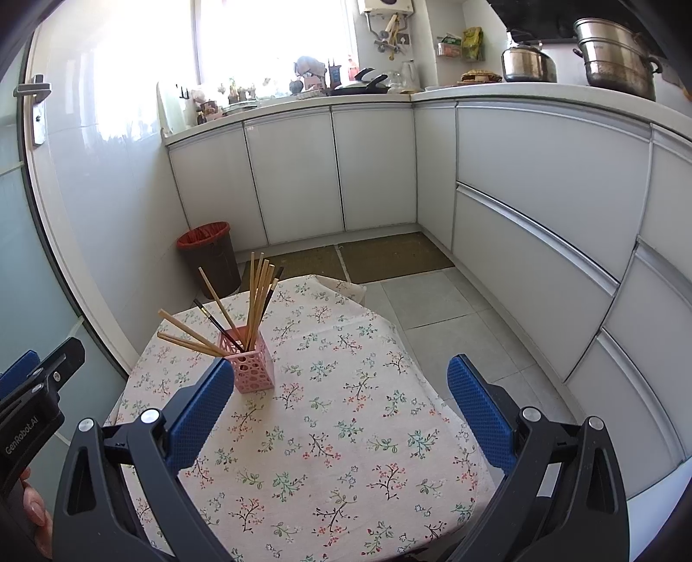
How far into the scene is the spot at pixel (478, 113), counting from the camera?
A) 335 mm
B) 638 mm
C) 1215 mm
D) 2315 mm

B) 638 mm

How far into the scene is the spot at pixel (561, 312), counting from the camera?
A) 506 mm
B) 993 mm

A) 506 mm

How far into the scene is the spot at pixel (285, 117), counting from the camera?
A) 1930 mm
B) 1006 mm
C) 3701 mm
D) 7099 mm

B) 1006 mm

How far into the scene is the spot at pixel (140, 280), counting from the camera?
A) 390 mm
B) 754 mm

B) 754 mm

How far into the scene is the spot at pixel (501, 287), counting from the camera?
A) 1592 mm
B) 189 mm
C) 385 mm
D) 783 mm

D) 783 mm

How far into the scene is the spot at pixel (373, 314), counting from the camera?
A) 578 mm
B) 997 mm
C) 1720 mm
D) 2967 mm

A) 578 mm

